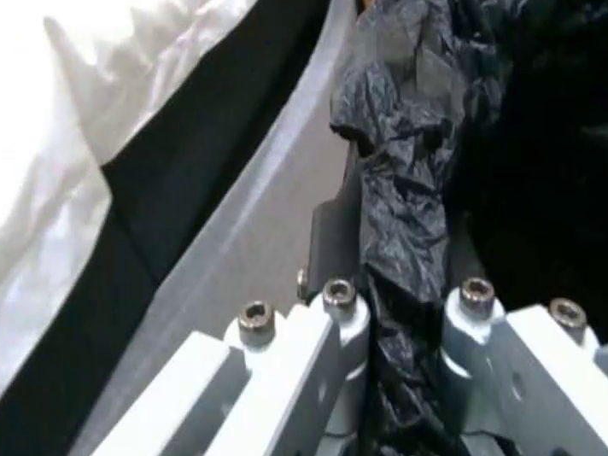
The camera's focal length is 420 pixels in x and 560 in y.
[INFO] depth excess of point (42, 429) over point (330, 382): 0.26 meters
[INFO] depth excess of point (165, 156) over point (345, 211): 0.33 meters
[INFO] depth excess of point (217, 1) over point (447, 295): 0.38 meters
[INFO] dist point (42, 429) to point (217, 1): 0.36 meters
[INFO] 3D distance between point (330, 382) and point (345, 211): 0.05 meters
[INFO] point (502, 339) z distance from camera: 0.09 meters
